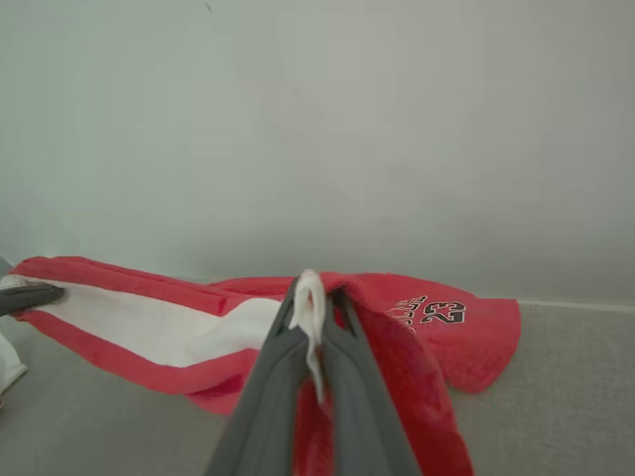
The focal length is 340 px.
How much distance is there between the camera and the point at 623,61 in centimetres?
27.9

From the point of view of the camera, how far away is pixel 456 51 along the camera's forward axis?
1.037ft

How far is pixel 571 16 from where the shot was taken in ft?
0.905

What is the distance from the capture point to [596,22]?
0.890ft

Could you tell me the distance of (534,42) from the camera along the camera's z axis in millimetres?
294

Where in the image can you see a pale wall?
(321,129)

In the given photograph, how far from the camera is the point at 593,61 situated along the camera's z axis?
0.286 metres

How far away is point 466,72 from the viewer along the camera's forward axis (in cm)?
32.4

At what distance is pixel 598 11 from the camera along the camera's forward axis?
268 mm
